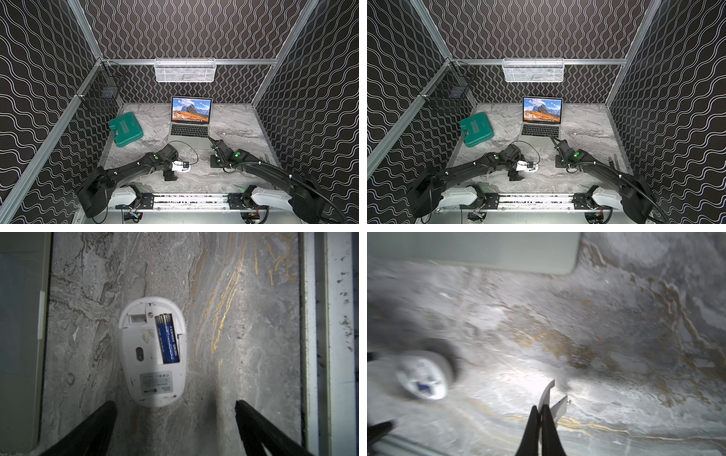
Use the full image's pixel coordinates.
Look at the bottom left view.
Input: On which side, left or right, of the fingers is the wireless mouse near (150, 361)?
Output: left
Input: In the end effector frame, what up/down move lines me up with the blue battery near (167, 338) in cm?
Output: up by 3.8 cm
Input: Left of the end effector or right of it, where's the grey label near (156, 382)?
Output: left
